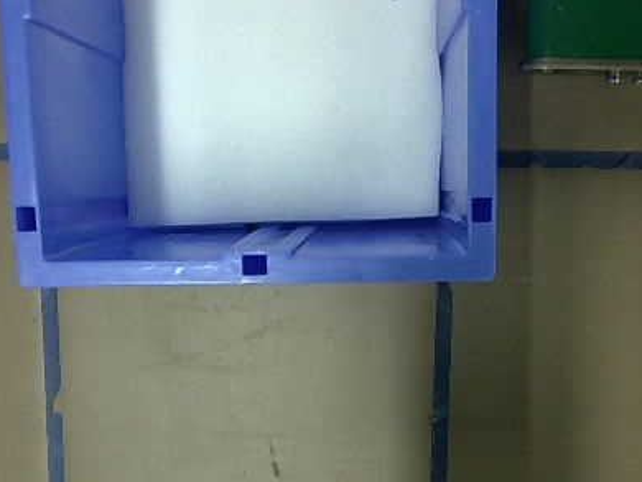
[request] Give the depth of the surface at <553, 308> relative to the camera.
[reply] 0.455 m
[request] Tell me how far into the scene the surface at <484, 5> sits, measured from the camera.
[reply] 0.312 m
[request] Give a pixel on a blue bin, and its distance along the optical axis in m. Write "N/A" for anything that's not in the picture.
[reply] <247, 262>, 0.325 m
